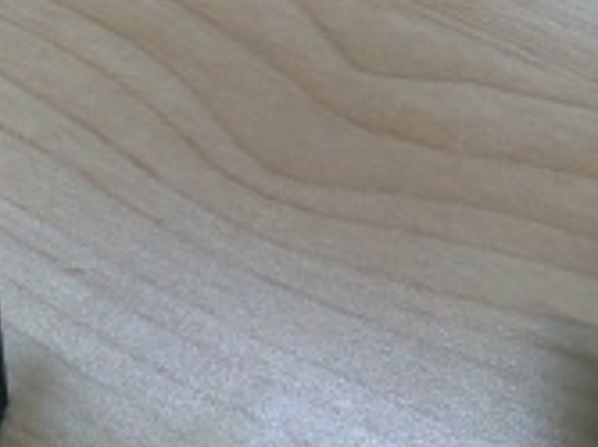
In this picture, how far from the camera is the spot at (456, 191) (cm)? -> 12.1
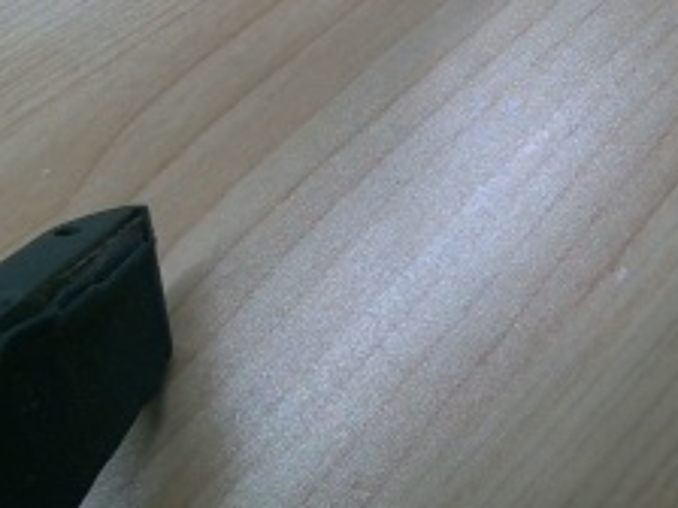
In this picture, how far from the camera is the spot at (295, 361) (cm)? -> 10.0
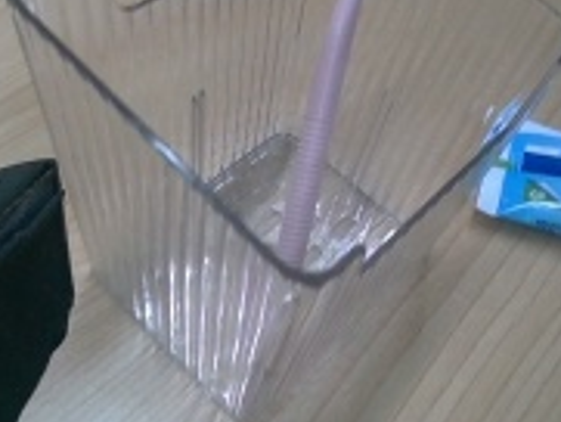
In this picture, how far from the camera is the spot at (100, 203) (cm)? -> 17.0
